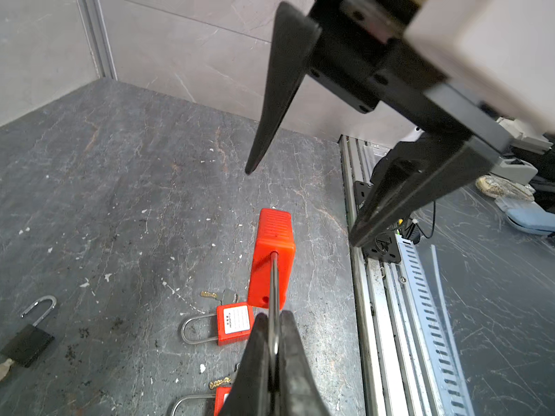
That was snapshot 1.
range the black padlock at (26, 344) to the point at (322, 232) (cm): 40.9
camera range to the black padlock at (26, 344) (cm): 24.4
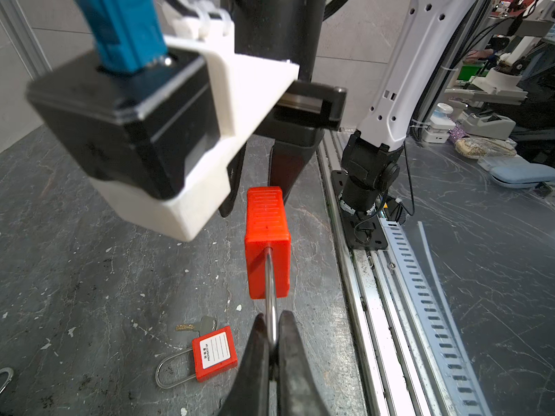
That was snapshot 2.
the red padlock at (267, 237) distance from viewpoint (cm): 10.4
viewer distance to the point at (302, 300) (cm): 34.3
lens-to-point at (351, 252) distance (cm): 40.8
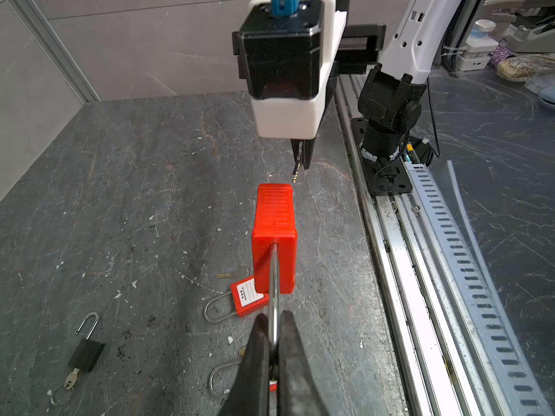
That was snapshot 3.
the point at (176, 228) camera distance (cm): 40.0
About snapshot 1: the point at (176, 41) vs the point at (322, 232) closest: point at (322, 232)
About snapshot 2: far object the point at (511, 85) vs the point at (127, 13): point at (511, 85)
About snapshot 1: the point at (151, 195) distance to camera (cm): 41.4
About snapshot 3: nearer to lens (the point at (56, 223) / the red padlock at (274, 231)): red padlock at (274, 231)
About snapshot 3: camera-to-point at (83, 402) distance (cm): 27.7
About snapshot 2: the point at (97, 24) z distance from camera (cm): 4.4
